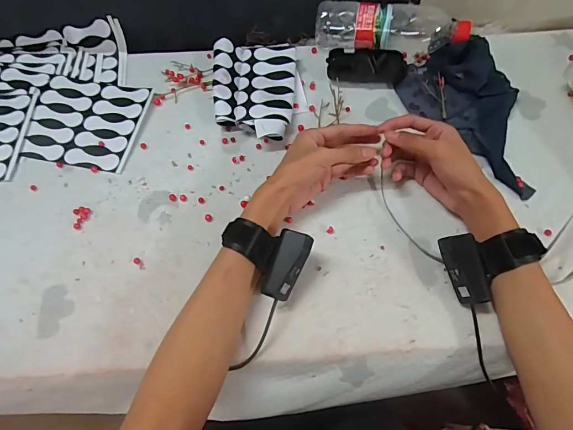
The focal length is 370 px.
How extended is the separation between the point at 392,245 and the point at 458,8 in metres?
0.42

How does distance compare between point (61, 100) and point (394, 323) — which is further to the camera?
point (61, 100)

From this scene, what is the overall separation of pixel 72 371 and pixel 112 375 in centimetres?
3.8

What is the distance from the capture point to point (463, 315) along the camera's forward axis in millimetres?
384

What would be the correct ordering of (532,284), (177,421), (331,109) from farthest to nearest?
1. (331,109)
2. (532,284)
3. (177,421)

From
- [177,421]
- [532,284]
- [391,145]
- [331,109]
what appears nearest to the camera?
[177,421]

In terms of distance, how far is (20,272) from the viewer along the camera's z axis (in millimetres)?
418

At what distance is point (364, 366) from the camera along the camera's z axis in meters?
0.38

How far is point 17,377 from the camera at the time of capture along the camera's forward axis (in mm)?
367

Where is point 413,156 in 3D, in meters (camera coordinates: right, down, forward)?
(0.157, -0.072, 0.457)

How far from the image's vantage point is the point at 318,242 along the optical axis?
43.0 cm

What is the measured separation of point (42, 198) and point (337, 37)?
479 mm

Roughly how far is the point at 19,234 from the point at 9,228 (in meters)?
0.02

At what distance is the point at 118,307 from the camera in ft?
1.32

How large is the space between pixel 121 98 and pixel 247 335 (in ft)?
1.26

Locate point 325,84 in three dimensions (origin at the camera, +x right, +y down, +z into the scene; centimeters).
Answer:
(5.8, -19.2, 54.3)

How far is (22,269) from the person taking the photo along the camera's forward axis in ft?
1.37

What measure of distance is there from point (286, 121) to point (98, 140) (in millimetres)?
258

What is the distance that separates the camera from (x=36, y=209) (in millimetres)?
452

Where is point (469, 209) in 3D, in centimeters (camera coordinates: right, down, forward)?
(20.0, -0.6, 40.3)

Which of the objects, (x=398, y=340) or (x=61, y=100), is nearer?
(x=398, y=340)

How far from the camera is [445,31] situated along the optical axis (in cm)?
52.6

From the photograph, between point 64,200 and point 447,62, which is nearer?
point 64,200
